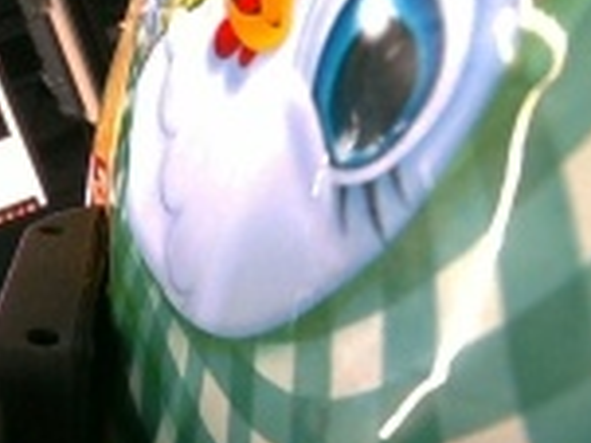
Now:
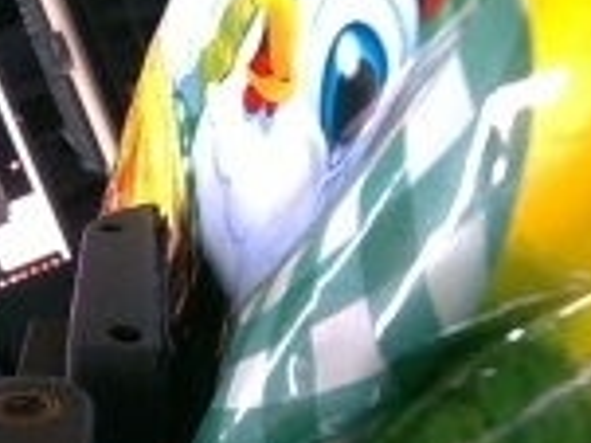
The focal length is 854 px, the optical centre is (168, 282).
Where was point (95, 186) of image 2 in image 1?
[74, 132]
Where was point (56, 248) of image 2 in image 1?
[33, 194]
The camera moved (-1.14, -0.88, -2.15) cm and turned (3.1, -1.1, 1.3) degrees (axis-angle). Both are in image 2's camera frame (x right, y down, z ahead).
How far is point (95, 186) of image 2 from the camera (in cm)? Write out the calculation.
Match in image 1: (74, 132)
Lens distortion: small
With the camera's turn undone = (74, 132) rotated by (-3.1, 1.1, -1.3) degrees = (88, 181)
Parallax in x = 88 − 95 = -7 px, too small to triangulate
Depth ≈ 176.2 cm
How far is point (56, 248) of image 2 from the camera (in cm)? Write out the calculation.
Match in image 1: (33, 194)
Lens distortion: small
With the camera's turn undone = (33, 194) rotated by (-3.1, 1.1, -1.3) degrees = (49, 244)
Parallax in x = 49 − 56 = -7 px, too small to triangulate
Depth ≈ 168.1 cm
